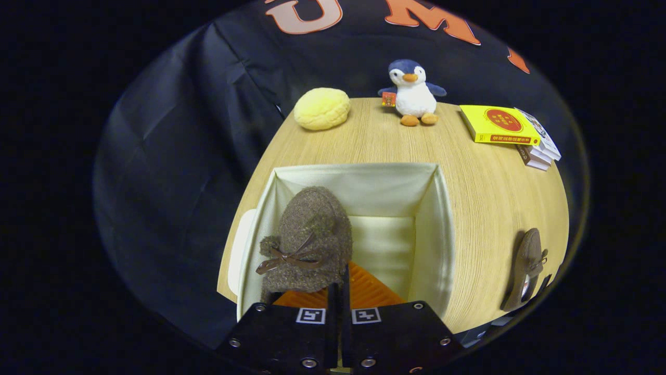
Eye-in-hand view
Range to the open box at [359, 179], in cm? 19.9 centimetres
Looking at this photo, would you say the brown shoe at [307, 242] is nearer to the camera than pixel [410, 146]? Yes
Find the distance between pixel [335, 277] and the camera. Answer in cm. 10.5 centimetres
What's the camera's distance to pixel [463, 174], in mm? 320 millimetres
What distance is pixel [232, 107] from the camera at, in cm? 62.6 centimetres
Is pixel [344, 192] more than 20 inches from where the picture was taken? No
